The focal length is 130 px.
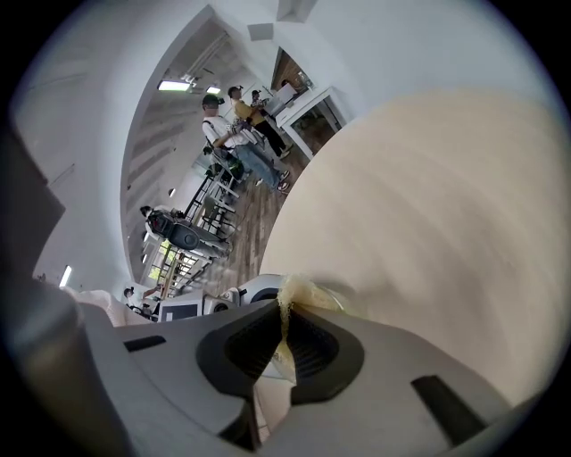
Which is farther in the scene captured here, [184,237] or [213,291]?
[213,291]

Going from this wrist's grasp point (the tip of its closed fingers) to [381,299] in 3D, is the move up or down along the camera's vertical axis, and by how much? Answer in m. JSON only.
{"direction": "down", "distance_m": 0.034}

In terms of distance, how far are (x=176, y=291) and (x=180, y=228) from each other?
3556 millimetres

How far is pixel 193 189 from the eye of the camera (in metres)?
4.703

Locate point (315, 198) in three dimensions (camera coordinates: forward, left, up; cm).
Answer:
(30.3, -6.6, 7.4)

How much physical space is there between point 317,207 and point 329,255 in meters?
0.115

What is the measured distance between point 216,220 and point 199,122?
154.88 inches

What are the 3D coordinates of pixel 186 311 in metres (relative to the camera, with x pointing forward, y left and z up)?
(0.123, 0.119, -0.096)

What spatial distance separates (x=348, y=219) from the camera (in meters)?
0.226

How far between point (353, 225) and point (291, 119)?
4.139 feet

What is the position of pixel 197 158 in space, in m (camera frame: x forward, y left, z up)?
(4.378, 3.497, 2.850)

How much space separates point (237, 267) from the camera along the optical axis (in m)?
1.952

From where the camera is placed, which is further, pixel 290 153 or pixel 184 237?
pixel 290 153

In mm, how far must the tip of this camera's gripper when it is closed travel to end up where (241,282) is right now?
1837

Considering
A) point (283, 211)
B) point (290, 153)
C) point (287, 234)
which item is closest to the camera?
point (287, 234)

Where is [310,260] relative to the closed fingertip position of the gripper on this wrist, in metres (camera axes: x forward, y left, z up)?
(0.133, -0.051, 0.000)

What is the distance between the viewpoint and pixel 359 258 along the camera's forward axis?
18.5 centimetres

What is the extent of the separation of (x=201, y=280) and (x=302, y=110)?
360.6 centimetres

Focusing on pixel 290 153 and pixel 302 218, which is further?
pixel 290 153

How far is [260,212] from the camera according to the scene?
222.2cm

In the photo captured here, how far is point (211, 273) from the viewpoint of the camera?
254.0 cm

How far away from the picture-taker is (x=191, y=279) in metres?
3.337

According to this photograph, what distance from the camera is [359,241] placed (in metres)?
0.196

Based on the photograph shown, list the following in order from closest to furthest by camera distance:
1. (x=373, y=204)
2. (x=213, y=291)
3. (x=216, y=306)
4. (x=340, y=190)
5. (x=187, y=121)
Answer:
(x=216, y=306) < (x=373, y=204) < (x=340, y=190) < (x=213, y=291) < (x=187, y=121)

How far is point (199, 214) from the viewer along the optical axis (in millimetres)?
2414

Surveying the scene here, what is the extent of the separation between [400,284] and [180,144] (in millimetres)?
6181

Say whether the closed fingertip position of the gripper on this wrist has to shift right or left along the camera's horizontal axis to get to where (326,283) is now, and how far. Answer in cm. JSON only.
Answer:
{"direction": "right", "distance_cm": 6.9}
